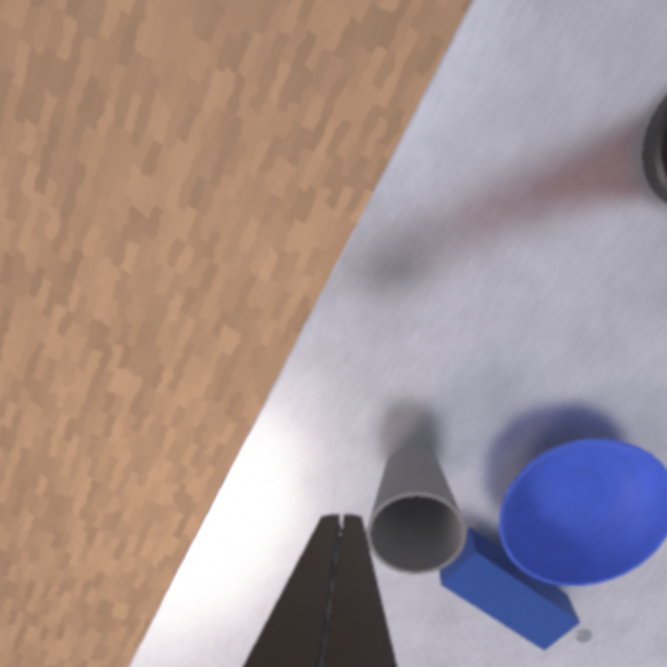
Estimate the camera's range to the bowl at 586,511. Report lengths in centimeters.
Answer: About 38.4cm
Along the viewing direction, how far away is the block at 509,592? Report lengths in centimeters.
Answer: About 37.9cm
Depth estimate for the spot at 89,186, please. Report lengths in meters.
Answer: About 1.368m
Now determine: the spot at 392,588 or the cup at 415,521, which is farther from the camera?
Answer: The spot at 392,588
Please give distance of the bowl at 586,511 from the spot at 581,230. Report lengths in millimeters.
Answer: About 258mm
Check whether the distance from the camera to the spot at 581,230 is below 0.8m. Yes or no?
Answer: Yes
